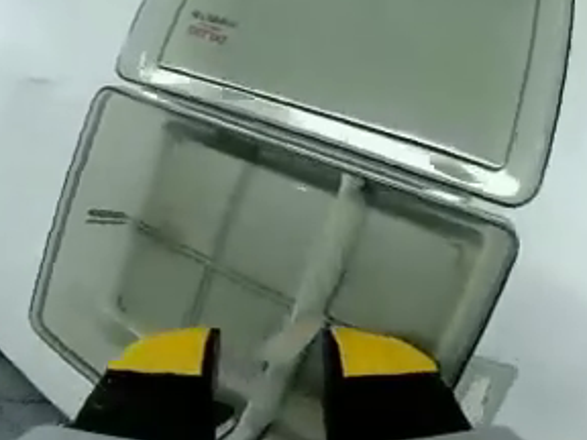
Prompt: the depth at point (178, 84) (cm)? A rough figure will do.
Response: 16 centimeters.

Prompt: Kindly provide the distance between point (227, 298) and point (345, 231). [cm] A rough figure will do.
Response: 6 centimeters.

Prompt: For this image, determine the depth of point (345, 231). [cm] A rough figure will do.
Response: 17 centimeters.

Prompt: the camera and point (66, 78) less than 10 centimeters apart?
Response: No.

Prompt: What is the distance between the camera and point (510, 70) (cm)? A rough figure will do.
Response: 12 centimeters.

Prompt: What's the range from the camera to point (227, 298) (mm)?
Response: 186 millimeters.

